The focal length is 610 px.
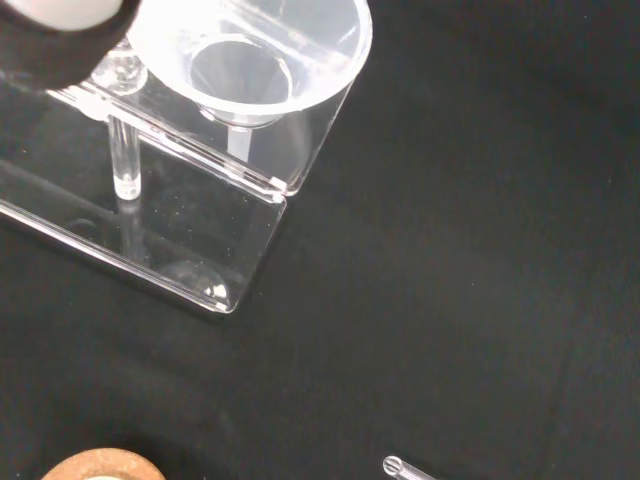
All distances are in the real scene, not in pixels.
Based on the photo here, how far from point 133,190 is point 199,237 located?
5.2 cm

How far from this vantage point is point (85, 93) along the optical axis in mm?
250

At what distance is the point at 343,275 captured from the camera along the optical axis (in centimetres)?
43.5

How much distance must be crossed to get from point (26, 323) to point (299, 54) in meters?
0.24

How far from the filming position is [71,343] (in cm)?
37.4

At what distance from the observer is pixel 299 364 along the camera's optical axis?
40.5 cm

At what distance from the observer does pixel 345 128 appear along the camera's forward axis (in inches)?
18.85

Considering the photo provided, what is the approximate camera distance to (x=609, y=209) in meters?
0.52

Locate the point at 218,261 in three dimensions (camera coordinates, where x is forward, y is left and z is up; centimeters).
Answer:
(41.4, 7.1, -1.4)

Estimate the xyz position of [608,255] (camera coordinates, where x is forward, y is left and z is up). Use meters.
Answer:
(0.501, -0.232, -0.012)

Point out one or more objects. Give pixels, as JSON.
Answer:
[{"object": "transparent funnel stand", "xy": [180, 234]}]

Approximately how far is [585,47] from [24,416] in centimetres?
55.0

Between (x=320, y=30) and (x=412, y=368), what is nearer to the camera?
(x=320, y=30)

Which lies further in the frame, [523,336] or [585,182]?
[585,182]

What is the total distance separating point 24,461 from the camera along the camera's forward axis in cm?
34.7

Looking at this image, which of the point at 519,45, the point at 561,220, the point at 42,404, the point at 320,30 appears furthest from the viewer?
the point at 519,45

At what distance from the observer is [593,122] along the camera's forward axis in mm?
547

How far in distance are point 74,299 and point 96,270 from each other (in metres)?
0.02
